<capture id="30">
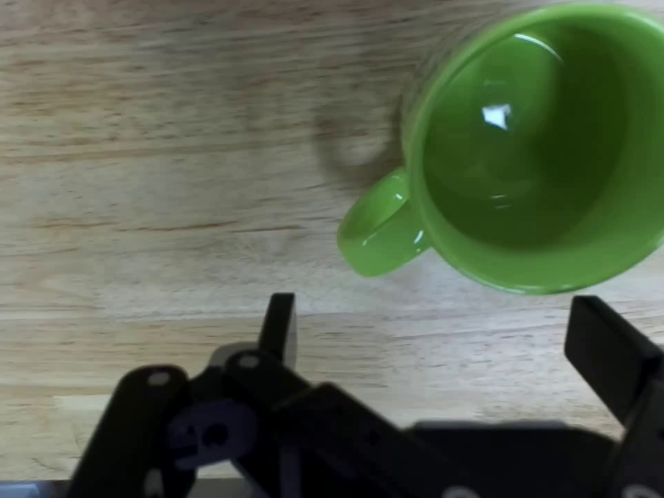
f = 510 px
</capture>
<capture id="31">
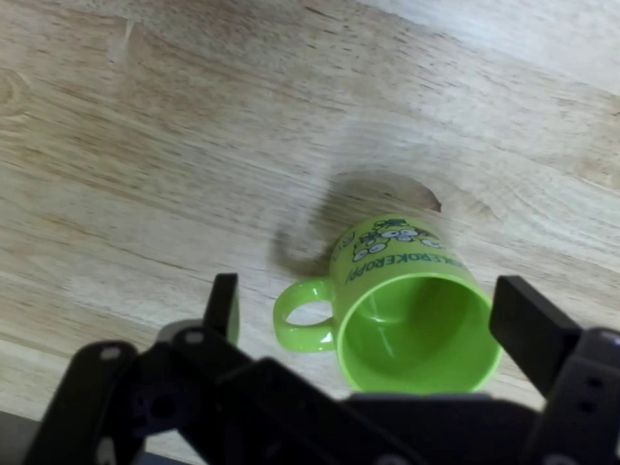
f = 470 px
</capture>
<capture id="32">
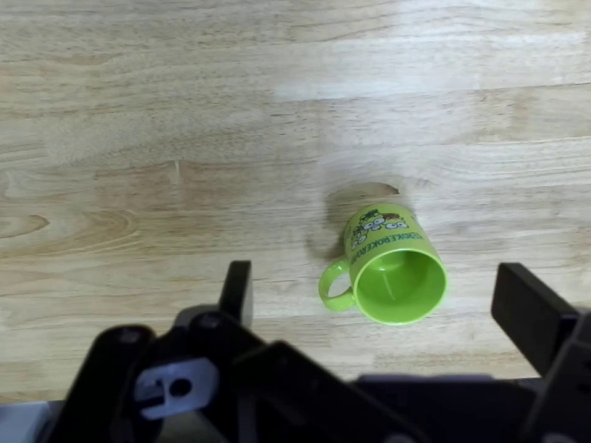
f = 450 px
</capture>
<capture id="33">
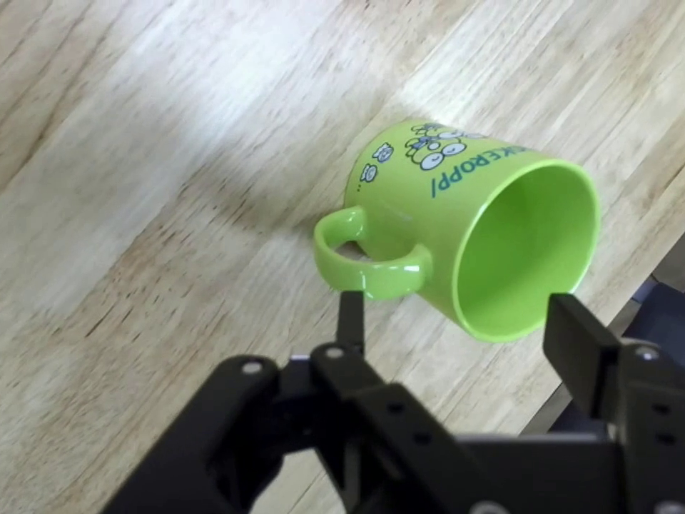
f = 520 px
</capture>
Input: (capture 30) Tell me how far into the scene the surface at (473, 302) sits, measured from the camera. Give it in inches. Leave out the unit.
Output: 10.6
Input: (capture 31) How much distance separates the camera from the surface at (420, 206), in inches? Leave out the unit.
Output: 12.7
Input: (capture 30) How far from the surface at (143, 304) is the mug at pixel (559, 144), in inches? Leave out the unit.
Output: 9.1
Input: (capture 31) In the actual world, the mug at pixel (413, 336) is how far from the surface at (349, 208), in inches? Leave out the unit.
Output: 3.7
